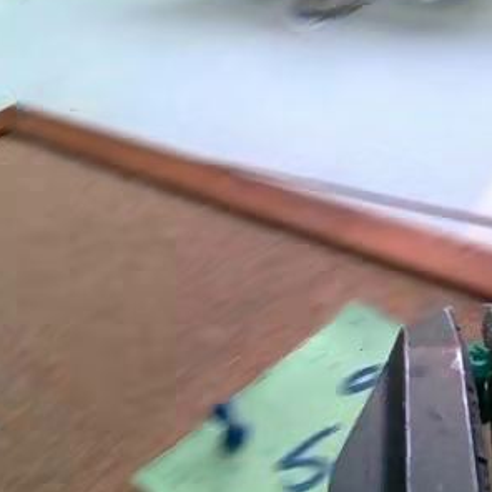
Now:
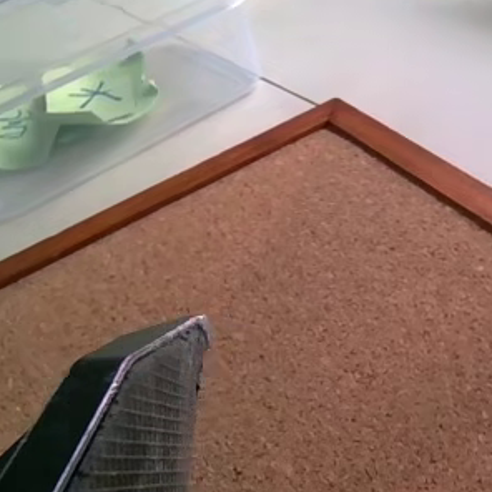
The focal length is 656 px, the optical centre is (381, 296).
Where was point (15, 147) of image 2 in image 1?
out of view
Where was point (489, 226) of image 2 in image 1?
[183, 191]
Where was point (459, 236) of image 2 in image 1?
[150, 207]
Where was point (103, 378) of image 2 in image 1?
on the gripper
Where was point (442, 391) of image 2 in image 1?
[126, 367]
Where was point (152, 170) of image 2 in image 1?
out of view
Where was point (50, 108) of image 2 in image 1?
out of view
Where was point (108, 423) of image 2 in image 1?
on the gripper
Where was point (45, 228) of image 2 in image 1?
out of view
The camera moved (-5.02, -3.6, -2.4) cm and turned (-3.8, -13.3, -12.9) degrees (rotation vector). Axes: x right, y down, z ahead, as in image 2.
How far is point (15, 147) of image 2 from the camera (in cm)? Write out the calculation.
Match in image 1: out of view, so can't triangulate
Estimated depth ≈ 34.9 cm
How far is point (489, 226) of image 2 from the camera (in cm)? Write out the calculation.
Match in image 1: (183, 191)
Lens distortion: small
With the camera's turn undone = (183, 191) rotated by (3.8, 13.3, 12.9) degrees = (370, 127)
Parallax in x = 370 − 489 = -119 px
Pixels from centre = 370 − 381 = -11 px
Depth = (focal length × move right − pixels from centre × move ahead) / parallax = (656 × (-5.02) − (-11) × (-2.4)) / (-119) = (-3293.12 − 26.4) / (-119) = -3319.52 / (-119) = 27.9 cm
